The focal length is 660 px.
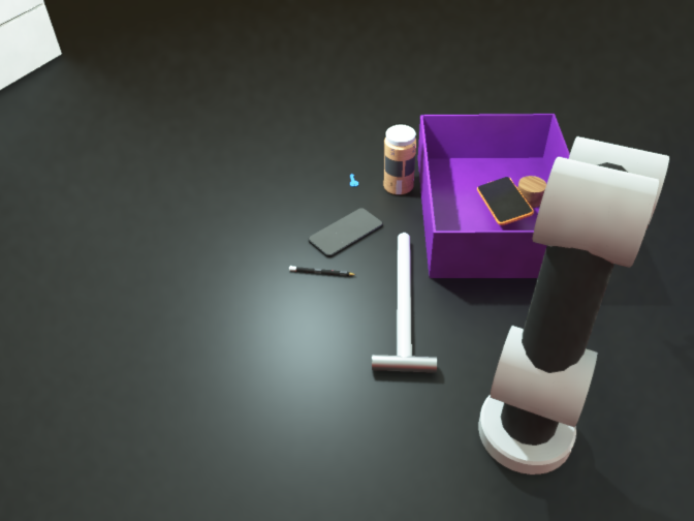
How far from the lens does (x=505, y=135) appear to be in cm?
153.0

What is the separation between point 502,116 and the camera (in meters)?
1.49

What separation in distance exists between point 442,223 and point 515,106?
523 millimetres

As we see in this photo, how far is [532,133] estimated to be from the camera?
60.05 inches

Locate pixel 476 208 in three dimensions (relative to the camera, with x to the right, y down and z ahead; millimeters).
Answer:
(283, -114, 1443)

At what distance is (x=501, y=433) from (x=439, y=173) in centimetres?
70.5

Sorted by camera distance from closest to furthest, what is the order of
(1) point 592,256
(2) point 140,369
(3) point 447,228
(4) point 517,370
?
(1) point 592,256 < (4) point 517,370 < (2) point 140,369 < (3) point 447,228

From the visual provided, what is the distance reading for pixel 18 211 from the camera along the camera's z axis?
147.3 cm

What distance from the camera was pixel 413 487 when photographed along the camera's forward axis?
0.99 m

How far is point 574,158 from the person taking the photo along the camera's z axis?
2.879ft

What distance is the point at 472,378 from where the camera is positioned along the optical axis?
44.28 inches

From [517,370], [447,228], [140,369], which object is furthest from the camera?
[447,228]

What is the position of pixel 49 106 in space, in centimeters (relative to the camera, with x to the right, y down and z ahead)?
(-81.6, -42.0, 179.4)

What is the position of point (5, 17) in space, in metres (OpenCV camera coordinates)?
(-0.939, -0.669, 1.800)

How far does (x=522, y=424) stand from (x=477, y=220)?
55.1 cm

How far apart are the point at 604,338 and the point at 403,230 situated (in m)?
0.45

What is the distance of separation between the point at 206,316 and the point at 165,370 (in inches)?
5.26

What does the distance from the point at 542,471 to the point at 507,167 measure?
77.3cm

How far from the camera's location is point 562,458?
98.4cm

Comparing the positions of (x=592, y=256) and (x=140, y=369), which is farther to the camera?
(x=140, y=369)

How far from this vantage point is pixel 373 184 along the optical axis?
1516 millimetres
